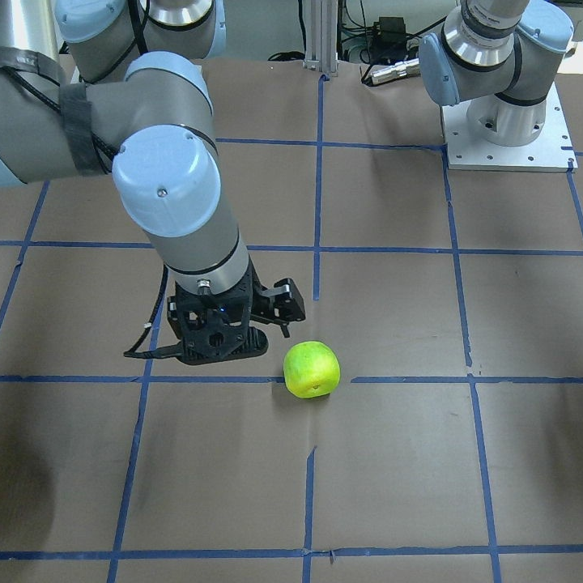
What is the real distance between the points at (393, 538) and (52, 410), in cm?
51.2
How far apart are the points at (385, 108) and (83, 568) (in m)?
0.93
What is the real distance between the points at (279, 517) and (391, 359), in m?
0.28
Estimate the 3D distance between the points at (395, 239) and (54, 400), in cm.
59.1
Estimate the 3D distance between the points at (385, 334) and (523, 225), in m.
0.34
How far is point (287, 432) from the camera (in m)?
0.81
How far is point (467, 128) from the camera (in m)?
1.11
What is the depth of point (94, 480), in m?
0.77
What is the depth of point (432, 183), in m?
1.05
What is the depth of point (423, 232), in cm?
99.6
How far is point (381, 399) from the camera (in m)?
0.84
